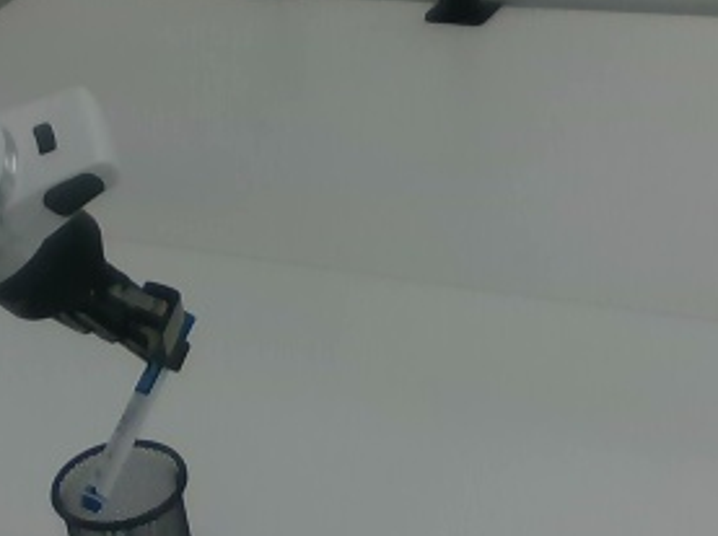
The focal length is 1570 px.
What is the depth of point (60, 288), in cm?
88.6
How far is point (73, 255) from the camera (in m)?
0.882
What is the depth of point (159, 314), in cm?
91.0
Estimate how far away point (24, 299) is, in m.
0.883
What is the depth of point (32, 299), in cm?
88.4
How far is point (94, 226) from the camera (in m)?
0.905
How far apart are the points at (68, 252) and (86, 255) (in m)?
0.016
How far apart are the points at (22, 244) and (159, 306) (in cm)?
10.2
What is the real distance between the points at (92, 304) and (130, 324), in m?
0.039
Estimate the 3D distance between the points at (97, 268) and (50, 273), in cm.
3.4
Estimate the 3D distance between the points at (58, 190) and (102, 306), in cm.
11.0
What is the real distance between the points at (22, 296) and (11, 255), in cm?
4.2
